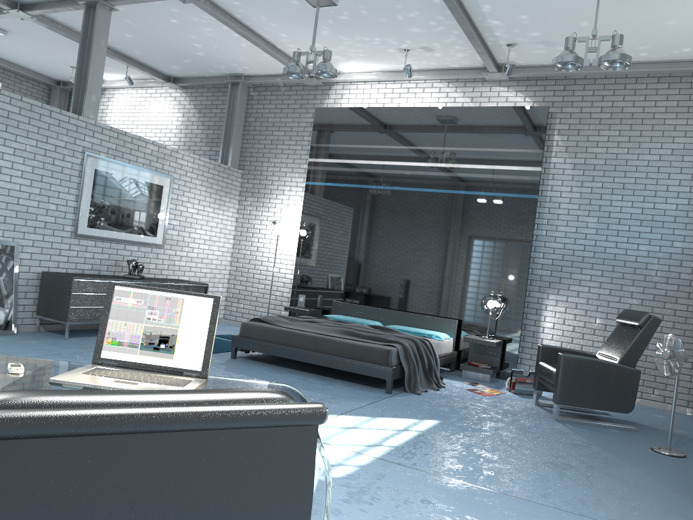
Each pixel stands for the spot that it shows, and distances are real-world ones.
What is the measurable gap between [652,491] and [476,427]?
140 cm

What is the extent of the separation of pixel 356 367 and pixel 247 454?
5239mm

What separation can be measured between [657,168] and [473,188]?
85.4 inches

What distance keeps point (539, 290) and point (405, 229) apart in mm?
1939

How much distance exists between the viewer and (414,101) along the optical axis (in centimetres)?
854

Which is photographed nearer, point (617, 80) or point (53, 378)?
point (53, 378)

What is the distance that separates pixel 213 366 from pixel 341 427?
2116 millimetres

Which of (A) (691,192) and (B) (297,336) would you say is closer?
(B) (297,336)

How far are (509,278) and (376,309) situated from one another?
6.01 feet

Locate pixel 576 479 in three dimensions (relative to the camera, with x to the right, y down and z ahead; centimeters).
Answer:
(146, 140, 382)

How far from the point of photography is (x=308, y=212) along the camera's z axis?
29.5 ft

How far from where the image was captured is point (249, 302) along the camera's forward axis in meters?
9.55

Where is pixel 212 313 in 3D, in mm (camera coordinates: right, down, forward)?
(-438, 174, 1967)

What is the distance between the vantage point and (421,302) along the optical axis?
8.13m

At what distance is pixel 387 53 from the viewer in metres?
7.87

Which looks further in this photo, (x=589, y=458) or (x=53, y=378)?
(x=589, y=458)

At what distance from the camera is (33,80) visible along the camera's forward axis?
11.3m

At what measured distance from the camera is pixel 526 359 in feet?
25.0

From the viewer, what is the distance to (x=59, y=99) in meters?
11.6

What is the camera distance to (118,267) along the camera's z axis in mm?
7698

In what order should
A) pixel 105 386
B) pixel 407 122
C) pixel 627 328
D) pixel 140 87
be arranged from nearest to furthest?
pixel 105 386 → pixel 627 328 → pixel 407 122 → pixel 140 87

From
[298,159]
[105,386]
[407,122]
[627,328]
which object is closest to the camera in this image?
[105,386]

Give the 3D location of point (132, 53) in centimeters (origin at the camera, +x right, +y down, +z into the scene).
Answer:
(-329, -317, 924)
